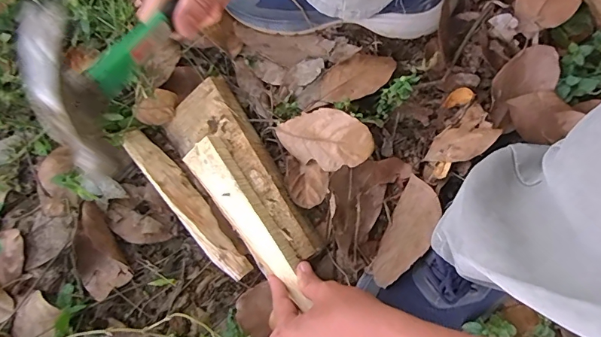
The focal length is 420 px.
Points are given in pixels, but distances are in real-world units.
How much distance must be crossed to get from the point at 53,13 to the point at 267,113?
28.5 centimetres

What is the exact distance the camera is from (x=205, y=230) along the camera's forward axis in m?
0.46

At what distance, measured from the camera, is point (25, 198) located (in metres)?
0.49

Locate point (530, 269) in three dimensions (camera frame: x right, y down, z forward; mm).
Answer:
(112, 49, 206)

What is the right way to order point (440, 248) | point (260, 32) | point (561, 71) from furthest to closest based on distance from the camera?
point (260, 32) → point (561, 71) → point (440, 248)

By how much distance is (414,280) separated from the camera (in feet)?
1.34

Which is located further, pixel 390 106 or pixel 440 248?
pixel 390 106

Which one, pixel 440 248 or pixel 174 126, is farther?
pixel 174 126

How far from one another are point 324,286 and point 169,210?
0.21 m

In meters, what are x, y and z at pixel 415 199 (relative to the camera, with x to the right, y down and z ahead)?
(0.125, 0.034, 0.460)

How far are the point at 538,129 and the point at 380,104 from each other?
0.18m

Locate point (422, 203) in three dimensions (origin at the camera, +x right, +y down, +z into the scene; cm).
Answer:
(13.0, 3.7, 44.7)

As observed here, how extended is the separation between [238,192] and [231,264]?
3.19 inches

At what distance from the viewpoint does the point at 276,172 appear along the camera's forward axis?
0.47m

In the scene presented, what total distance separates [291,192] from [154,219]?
0.508 feet

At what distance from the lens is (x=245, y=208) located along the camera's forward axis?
44.1 centimetres

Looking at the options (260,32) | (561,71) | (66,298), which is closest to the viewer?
(66,298)

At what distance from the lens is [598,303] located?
0.505ft

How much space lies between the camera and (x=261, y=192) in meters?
0.46

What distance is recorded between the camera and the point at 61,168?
487 millimetres

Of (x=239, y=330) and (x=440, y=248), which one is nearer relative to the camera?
(x=440, y=248)

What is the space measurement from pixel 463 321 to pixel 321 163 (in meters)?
0.22

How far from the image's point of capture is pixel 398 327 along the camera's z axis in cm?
31.1
